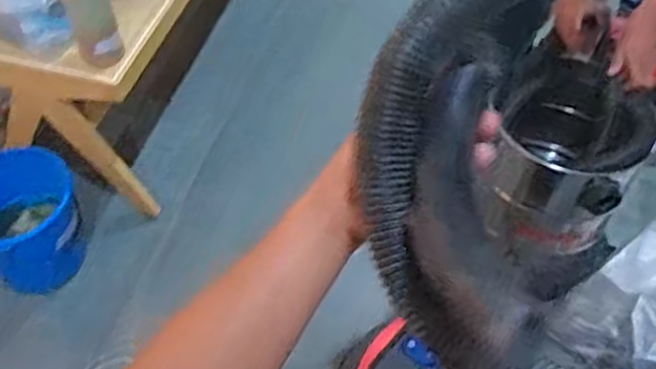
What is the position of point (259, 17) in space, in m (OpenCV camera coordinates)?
(-0.225, -0.545, 2.227)

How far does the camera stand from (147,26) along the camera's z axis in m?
1.494

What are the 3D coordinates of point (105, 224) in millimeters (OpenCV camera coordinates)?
(-548, 98, 1683)

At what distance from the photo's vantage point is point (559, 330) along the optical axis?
1.497m

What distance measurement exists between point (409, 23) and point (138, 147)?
148.8 centimetres

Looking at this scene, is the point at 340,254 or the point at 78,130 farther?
the point at 78,130

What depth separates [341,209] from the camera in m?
0.472

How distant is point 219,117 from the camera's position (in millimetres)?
1902

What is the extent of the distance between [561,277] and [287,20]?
1189 millimetres

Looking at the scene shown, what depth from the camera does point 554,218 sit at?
141.3 centimetres

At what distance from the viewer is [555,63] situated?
136.3 cm

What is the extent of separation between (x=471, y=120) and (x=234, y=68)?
1.710m

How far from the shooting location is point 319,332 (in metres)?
1.355

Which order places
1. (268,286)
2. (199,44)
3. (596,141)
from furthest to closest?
1. (199,44)
2. (596,141)
3. (268,286)

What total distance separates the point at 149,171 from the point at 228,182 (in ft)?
0.675

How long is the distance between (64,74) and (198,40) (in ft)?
2.375

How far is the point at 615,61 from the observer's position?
1.317 m

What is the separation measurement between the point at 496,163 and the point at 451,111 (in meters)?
1.000

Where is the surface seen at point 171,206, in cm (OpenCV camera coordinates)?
(-39.9, 5.6, 175.3)

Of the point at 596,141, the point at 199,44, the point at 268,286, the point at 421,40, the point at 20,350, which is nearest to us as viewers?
the point at 421,40

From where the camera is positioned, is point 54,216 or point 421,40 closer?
point 421,40

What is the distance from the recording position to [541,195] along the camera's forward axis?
1.448 m

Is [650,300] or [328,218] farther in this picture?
[650,300]
